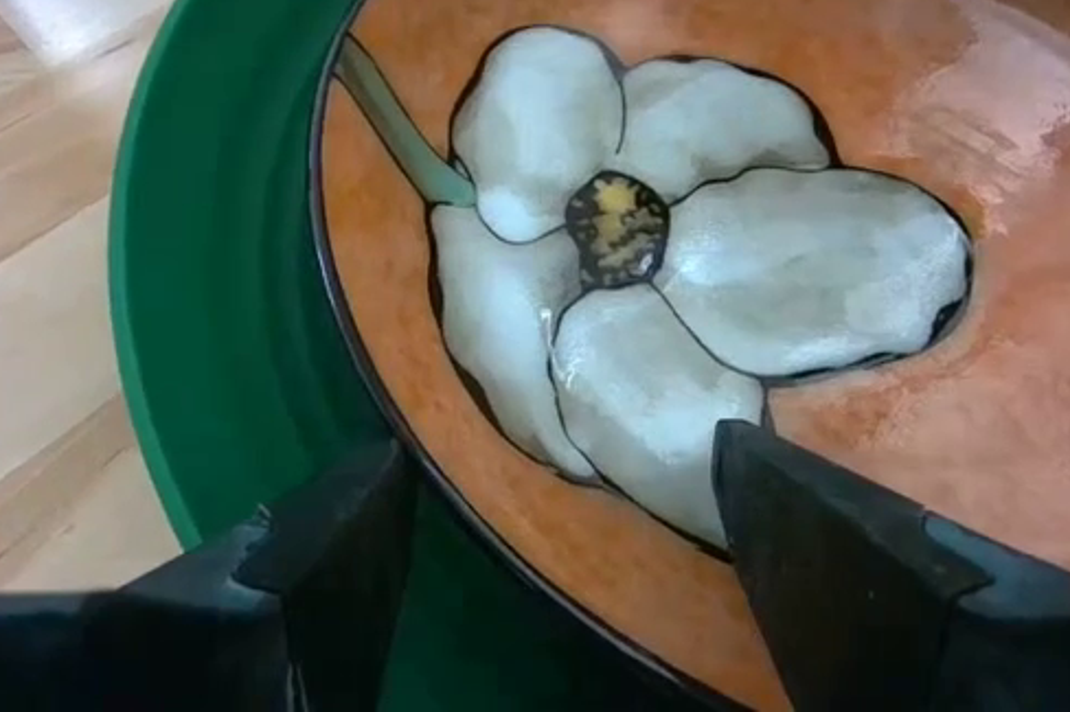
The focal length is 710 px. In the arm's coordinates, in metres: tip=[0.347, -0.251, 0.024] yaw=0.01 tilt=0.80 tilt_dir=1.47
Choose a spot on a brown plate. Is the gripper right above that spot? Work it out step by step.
Brown plate: pixel (983, 47)
Spot straight below the gripper: (559, 463)
Error right in the image ≈ 0.098 m
Error up in the image ≈ 0.094 m
Image right, in the arm's axes = (cos(yaw), sin(yaw)) = (cos(0.01), sin(0.01)) = (1.000, 0.010)
Image up, in the arm's axes = (-sin(yaw), cos(yaw)) = (-0.010, 1.000)
Move = error right · image right + error up · image up = 0.098 · (1.000, 0.010) + 0.094 · (-0.010, 1.000) = (0.097, 0.095) m
Target = tip + move = (0.347, -0.251) + (0.097, 0.095) = (0.444, -0.156) m
Distance to move = √(0.097² + 0.095²) = 0.136 m
Lined up (within 0.02 m)? 0.136 ≥ 0.02, so no
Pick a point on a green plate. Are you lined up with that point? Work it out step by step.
Green plate: pixel (251, 404)
Spot straight below the gripper: (559, 463)
Error right in the image ≈ -0.049 m
Error up in the image ≈ 0.005 m
Image right, in the arm's axes = (cos(yaw), sin(yaw)) = (cos(0.01), sin(0.01)) = (1.000, 0.010)
Image up, in the arm's axes = (-sin(yaw), cos(yaw)) = (-0.010, 1.000)
Move = error right · image right + error up · image up = -0.049 · (1.000, 0.010) + 0.005 · (-0.010, 1.000) = (-0.049, 0.005) m
Target = tip + move = (0.347, -0.251) + (-0.049, 0.005) = (0.298, -0.246) m
Distance to move = √((-0.049)² + 0.005²) = 0.049 m
Lined up (within 0.02 m)? 0.049 ≥ 0.02, so no
